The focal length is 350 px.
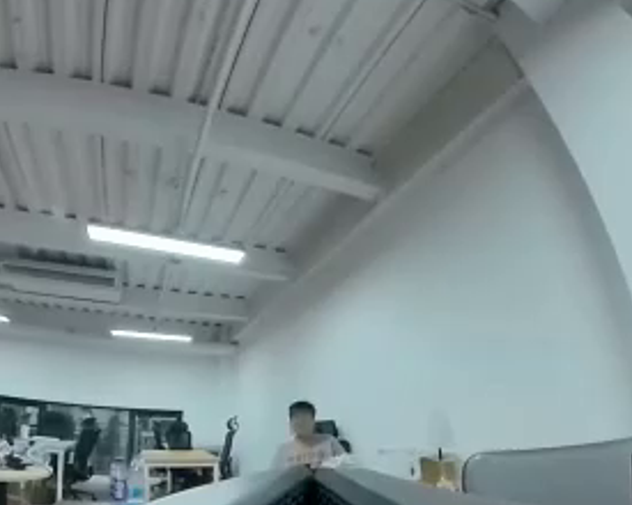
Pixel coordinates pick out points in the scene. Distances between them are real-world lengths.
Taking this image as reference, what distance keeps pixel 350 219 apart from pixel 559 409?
2141 mm

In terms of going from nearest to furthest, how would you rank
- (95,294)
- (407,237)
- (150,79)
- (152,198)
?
(150,79), (407,237), (152,198), (95,294)

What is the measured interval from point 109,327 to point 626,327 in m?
5.670

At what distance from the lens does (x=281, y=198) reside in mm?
3169

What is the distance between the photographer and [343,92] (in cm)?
220.6

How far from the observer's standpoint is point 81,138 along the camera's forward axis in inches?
88.79

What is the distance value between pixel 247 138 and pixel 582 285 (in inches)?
81.07

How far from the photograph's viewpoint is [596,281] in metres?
1.296

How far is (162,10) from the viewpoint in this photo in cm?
158.7

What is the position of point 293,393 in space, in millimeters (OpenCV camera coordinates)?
(-254, 1538, 3564)

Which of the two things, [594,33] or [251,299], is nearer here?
[594,33]

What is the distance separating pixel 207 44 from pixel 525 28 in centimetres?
167.9

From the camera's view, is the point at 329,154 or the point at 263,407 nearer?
the point at 329,154

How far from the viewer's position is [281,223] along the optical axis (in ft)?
11.647

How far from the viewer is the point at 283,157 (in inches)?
89.76

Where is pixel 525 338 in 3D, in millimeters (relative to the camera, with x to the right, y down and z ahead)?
(1060, 418, 1558)

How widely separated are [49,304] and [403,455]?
5.228 meters

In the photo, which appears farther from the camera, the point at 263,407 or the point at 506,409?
the point at 263,407

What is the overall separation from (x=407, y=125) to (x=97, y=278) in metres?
3.749

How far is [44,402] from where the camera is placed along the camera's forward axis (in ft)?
13.318

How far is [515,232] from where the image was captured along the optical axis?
5.626 feet

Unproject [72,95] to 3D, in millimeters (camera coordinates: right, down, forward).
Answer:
(-1438, -972, 1761)

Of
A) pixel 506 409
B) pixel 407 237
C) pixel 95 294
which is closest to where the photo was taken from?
pixel 506 409
